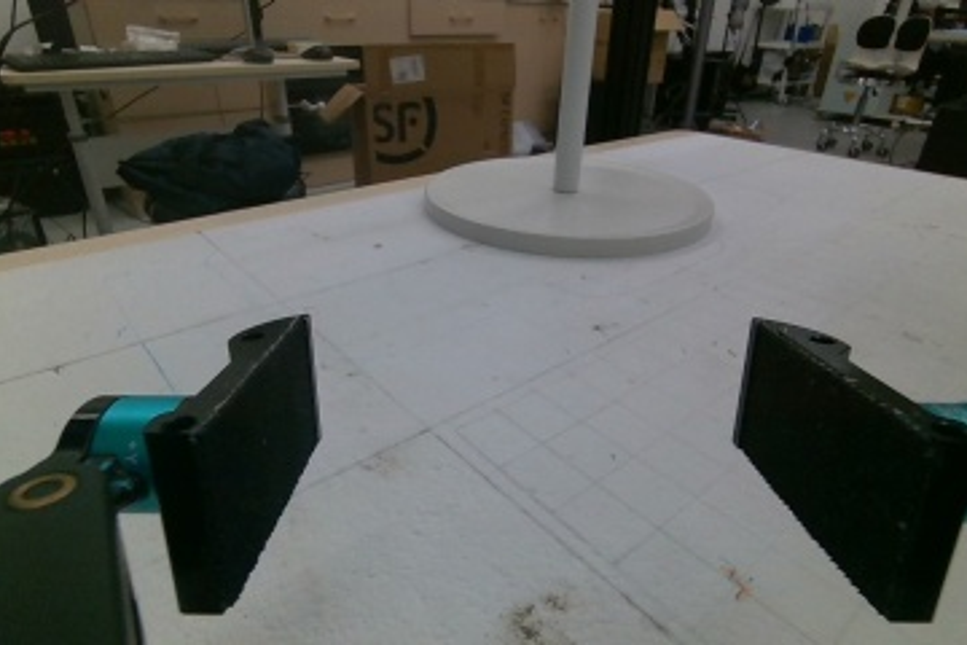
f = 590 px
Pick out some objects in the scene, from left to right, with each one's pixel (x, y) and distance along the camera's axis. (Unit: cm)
1. computer keyboard: [63, 60], 129.8 cm
2. white desk: [65, 81], 121.5 cm
3. wooden drawer cabinet: [127, 103], 208.0 cm
4. dark fabric bag: [183, 178], 108.8 cm
5. cardboard box: [417, 108], 191.2 cm
6. white round base stand: [503, 202], 41.2 cm
7. wooden drawer cabinet: [535, 33], 287.6 cm
8. office chair: [887, 52], 318.1 cm

